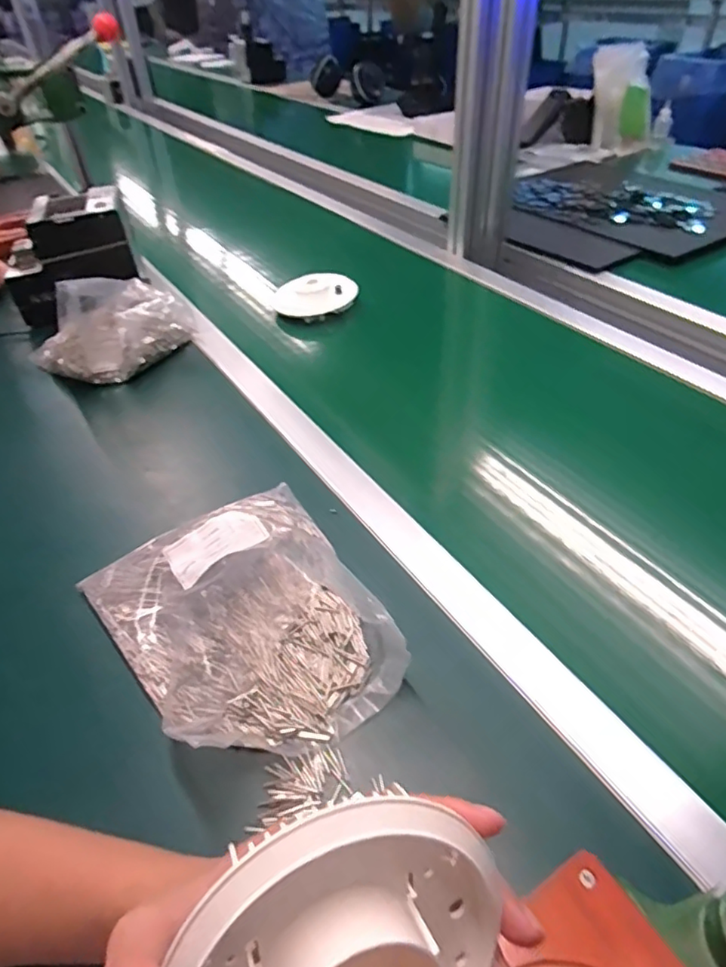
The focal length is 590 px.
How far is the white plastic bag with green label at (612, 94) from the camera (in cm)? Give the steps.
Edge pixels: (619, 42), (618, 148)
Physical size ≈ 26.4 cm
Apparent size = √((619 - 618)² + (148 - 42)²) = 106 px
Distance = focal length × physical size / apparent size = 590 × 26.4 / 106 = 146.9 cm
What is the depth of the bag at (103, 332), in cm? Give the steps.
Edge pixels: (47, 339), (192, 339)
Physical size ≈ 18.3 cm
Apparent size = 192 - 47 = 145 px
Distance = focal length × physical size / apparent size = 590 × 18.3 / 145 = 74.5 cm
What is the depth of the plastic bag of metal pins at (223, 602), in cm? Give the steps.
Edge pixels: (204, 514), (338, 740)
Physical size ≈ 20.4 cm
Apparent size = √((338 - 204)² + (740 - 514)²) = 263 px
Distance = focal length × physical size / apparent size = 590 × 20.4 / 263 = 45.8 cm
